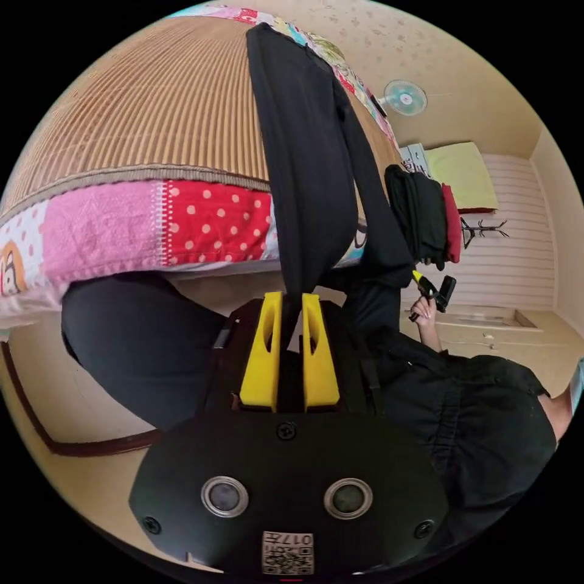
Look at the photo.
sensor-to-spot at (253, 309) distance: 11 cm.
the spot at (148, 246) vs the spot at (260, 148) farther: The spot at (260, 148).
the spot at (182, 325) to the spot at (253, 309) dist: 11 cm.
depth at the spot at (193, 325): 17 cm.
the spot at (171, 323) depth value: 15 cm.
